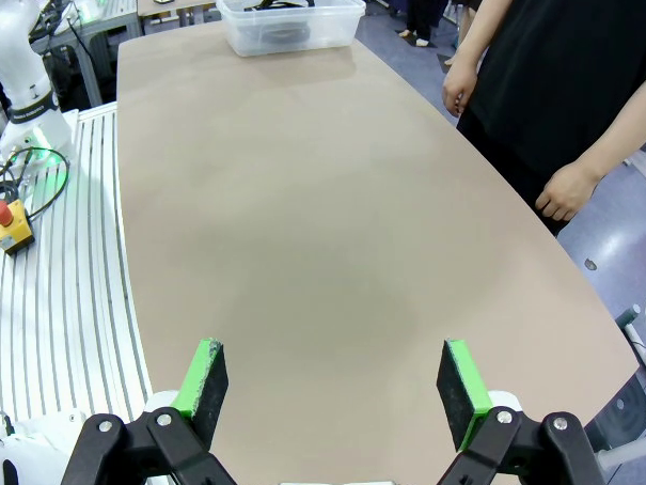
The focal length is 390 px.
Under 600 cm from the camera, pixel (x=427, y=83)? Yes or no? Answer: Yes.
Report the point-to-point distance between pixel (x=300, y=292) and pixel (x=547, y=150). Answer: About 60.2 cm.
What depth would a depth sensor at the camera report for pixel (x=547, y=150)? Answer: About 68.6 cm.
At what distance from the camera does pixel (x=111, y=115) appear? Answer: About 89.5 cm.
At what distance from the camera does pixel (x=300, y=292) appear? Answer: About 44.4 cm.
